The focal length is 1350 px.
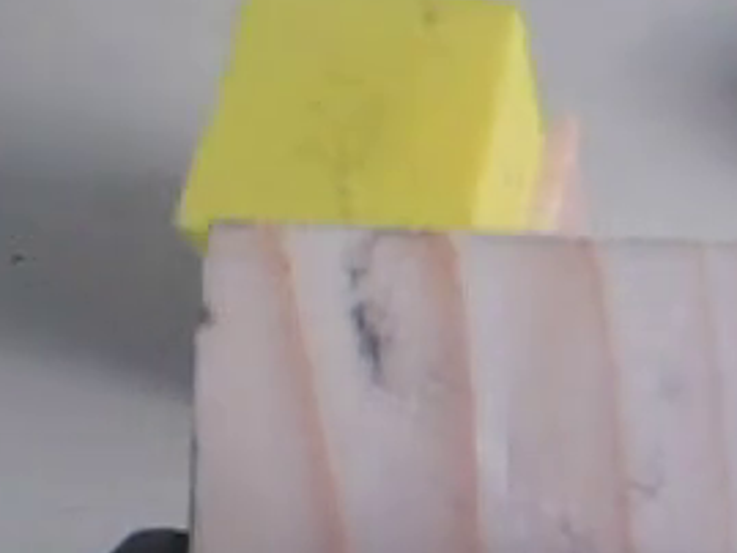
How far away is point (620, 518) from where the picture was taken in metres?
0.10

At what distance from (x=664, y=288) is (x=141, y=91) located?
360 millimetres

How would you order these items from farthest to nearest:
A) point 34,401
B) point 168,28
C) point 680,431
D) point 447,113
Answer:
point 168,28, point 34,401, point 447,113, point 680,431

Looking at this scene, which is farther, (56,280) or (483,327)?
(56,280)

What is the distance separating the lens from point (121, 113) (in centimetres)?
44.3

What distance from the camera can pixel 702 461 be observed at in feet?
0.34

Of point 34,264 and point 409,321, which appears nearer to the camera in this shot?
point 409,321

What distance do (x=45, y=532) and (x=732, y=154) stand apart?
23.2 centimetres

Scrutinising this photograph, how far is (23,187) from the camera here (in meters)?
0.44

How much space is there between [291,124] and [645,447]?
0.18m

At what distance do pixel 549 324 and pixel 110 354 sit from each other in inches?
12.91

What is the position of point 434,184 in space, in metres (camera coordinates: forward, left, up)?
(0.262, -0.013, 0.018)

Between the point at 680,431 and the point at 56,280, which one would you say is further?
the point at 56,280

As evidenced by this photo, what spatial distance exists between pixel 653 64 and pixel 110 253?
0.18m

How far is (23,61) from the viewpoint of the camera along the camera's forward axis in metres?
0.46

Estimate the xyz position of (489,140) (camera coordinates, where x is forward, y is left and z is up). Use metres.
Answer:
(0.263, -0.024, 0.027)

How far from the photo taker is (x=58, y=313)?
0.42m

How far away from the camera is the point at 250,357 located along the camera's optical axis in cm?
10.5

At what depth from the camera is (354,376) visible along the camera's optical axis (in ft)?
0.34

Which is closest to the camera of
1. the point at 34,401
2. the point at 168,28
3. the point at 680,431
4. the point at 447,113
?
the point at 680,431

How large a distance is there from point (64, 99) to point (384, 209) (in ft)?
0.71

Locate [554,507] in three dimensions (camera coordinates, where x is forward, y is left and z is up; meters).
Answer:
(0.102, -0.014, -0.018)

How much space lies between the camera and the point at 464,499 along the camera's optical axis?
0.338ft
